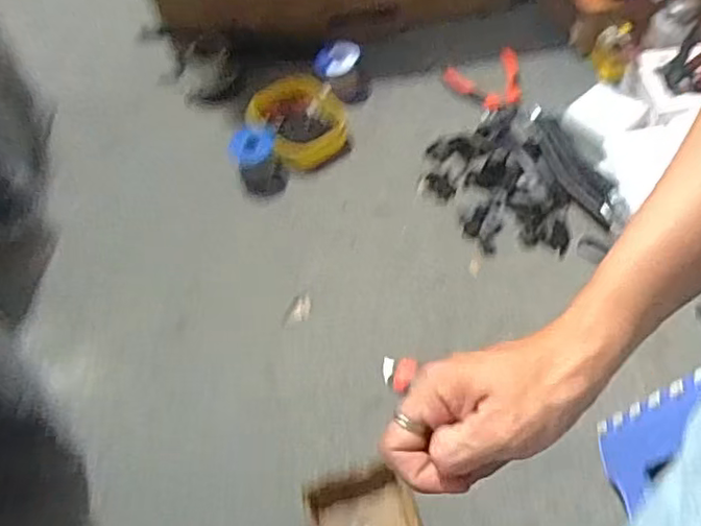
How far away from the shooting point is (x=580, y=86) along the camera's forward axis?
954mm

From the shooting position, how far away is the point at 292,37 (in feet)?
3.607

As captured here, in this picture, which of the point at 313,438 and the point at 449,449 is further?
the point at 313,438

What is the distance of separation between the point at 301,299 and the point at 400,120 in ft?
1.093

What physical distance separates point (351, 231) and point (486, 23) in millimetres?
505

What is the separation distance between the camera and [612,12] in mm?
960

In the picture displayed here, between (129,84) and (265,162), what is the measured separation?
12.03 inches

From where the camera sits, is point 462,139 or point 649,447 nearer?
point 649,447

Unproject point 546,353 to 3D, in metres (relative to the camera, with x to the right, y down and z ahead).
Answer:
(0.106, 0.049, 0.355)

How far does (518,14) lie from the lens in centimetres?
112.0

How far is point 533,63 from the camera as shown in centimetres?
100.9

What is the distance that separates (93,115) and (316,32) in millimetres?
385

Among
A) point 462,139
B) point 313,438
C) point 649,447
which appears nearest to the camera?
point 649,447

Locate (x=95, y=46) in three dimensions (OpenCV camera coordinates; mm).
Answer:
(-410, -348, 1056)

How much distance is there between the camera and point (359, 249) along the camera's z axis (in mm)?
881

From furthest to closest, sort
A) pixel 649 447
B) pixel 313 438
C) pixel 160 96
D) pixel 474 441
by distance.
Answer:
pixel 160 96
pixel 313 438
pixel 649 447
pixel 474 441

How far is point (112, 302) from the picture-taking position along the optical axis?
0.889m

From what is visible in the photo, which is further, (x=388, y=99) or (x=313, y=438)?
(x=388, y=99)

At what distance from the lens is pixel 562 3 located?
1.093m

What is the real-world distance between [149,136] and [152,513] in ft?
1.970

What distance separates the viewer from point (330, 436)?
73.2cm

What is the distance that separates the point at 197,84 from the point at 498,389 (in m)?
0.837

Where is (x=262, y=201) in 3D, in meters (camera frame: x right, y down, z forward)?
(-0.124, -0.086, 0.929)
